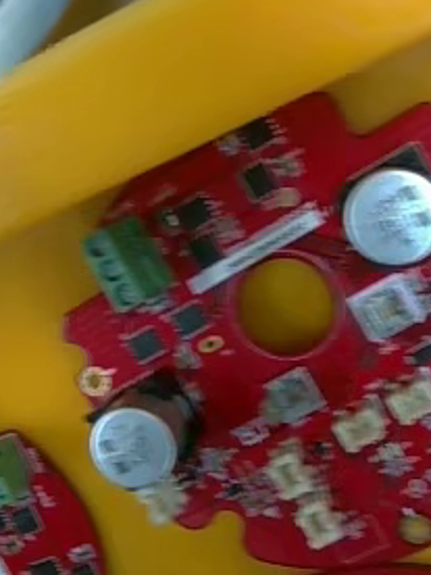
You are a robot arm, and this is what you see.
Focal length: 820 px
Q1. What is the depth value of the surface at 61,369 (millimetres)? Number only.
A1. 172

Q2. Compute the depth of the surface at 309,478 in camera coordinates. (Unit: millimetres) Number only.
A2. 155

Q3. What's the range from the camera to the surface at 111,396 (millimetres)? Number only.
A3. 166

